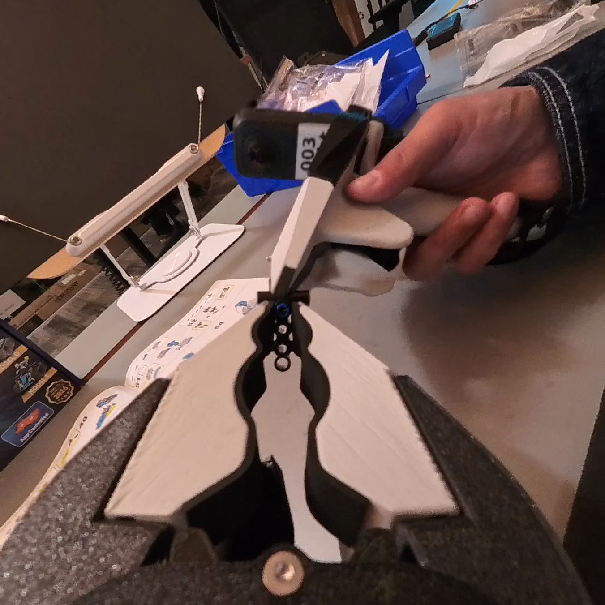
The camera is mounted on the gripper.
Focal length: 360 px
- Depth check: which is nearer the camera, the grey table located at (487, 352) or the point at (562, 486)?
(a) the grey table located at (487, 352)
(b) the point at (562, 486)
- (b)
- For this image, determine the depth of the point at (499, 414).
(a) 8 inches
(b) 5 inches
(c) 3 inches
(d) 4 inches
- (a)
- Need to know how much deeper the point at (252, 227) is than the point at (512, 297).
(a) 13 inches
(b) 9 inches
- (a)
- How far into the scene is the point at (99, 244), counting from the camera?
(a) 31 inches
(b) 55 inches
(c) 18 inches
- (c)
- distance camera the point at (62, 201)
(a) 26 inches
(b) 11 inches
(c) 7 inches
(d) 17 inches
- (d)
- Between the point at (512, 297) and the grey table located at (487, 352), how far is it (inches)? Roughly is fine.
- 2 inches
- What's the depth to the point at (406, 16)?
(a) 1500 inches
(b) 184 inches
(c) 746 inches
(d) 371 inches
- (b)
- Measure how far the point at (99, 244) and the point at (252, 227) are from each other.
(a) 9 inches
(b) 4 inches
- (a)
